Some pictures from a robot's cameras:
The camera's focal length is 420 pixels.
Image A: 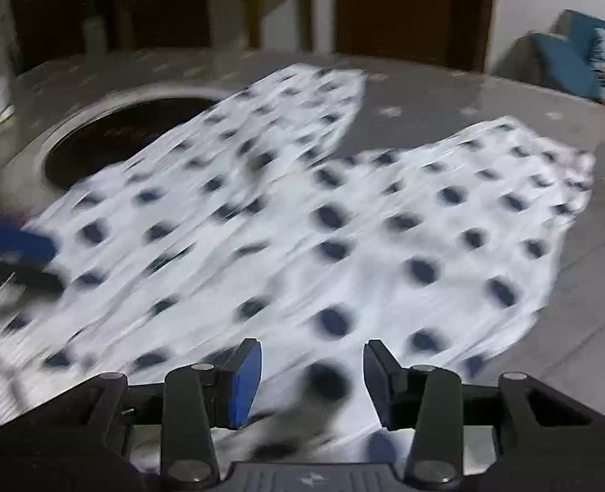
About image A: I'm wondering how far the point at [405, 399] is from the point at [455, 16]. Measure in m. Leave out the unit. 2.439
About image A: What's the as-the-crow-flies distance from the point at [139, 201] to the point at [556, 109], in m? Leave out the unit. 0.528
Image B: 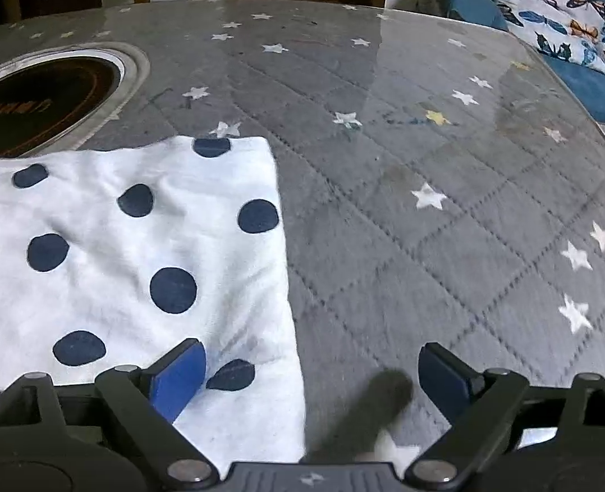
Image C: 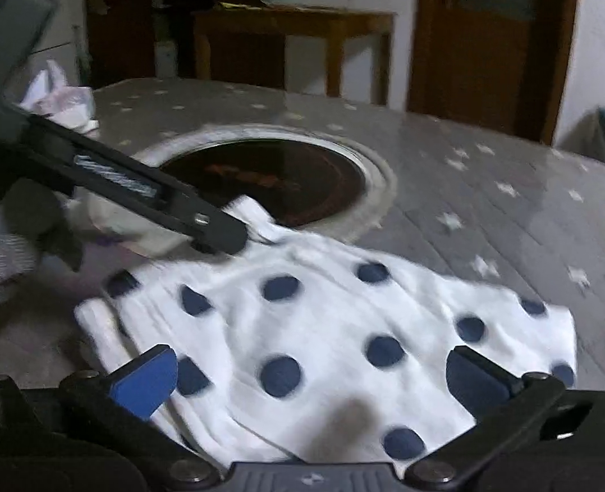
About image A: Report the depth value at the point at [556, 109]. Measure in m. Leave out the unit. 0.476
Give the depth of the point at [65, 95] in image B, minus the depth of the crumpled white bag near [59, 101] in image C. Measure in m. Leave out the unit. -0.161
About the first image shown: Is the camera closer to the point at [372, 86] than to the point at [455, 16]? Yep
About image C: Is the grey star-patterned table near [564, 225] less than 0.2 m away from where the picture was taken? Nope
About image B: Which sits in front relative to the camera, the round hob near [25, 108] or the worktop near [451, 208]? worktop
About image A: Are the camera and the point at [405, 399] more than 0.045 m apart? Yep
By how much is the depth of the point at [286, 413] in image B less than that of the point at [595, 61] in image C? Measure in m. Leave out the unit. 1.398
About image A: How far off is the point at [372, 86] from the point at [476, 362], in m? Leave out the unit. 0.411
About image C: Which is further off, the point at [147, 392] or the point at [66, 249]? point at [66, 249]
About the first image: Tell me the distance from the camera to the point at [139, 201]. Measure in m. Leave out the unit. 0.308
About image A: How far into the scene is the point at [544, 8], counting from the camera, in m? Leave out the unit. 1.575
